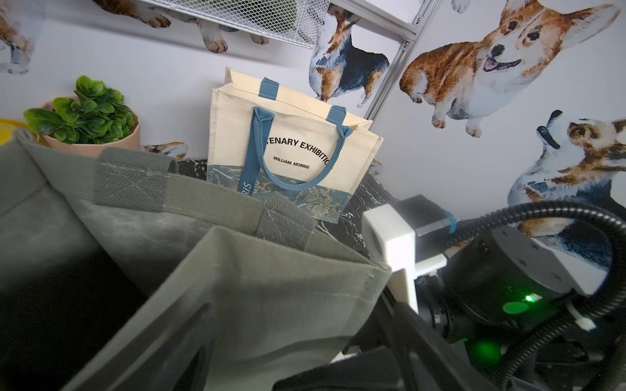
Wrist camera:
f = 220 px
### If the gripper moves 20 in in the direction it points, is it still short of the bag seen at (277, 131), or not?
No

### What's the sideways correction so the jaws line up with the bag seen at (277, 131)? Measure in inches. No need to be exact.
left: 2

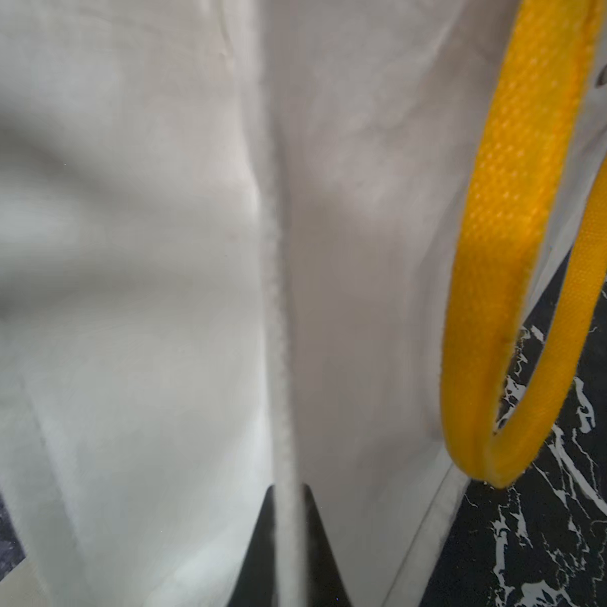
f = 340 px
### What's the sideways correction so the jaws line up with the yellow handle seen at (533, 112)? Measure in inches. No need to be exact.
right: 2

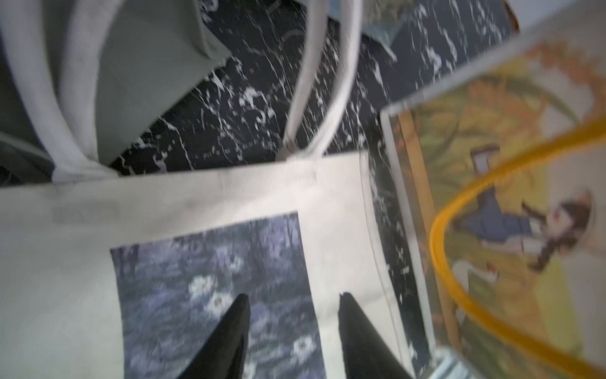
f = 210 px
### What's the sideways correction so the jaws line up with the white cloth seen at (64, 224)? Measure in inches. No need to be exact.
left: 7

